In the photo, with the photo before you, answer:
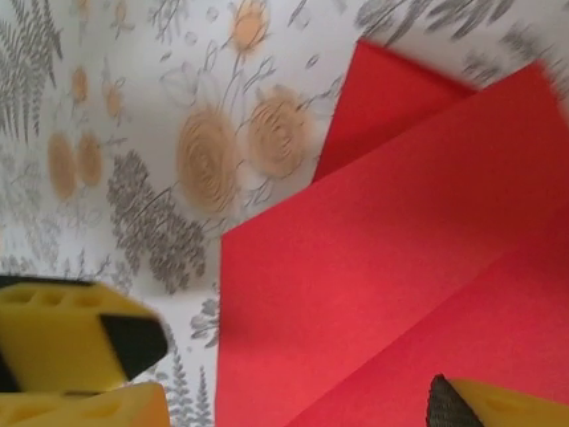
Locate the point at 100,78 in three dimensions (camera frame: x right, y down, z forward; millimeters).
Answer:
(-91, -66, 255)

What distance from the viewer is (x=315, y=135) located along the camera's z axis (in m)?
0.16

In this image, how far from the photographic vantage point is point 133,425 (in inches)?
2.94

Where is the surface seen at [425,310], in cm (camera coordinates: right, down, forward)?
(3.2, 2.2, 11.7)

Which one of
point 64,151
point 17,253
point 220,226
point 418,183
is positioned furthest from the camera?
point 17,253

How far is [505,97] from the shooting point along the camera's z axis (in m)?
0.10

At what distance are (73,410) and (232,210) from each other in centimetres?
11.8

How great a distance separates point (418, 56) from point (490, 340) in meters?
0.07

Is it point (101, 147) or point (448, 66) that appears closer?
point (448, 66)

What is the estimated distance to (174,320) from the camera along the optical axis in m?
0.23

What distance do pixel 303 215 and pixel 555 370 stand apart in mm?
67

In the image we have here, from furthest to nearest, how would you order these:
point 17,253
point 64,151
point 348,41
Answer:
point 17,253 > point 64,151 > point 348,41

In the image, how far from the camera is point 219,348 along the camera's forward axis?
0.17 m

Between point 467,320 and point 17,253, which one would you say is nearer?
point 467,320

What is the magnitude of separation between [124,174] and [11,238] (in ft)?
0.67

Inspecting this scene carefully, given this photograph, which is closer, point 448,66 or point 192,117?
point 448,66

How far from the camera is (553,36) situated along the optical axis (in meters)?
0.10

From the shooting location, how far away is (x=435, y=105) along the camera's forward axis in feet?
0.41

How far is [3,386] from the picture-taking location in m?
0.18

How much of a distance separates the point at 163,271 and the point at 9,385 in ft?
0.25

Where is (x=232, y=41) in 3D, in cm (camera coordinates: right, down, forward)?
(-1.8, -6.0, 17.9)

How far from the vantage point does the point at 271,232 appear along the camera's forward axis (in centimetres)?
13.7

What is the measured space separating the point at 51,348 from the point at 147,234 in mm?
73
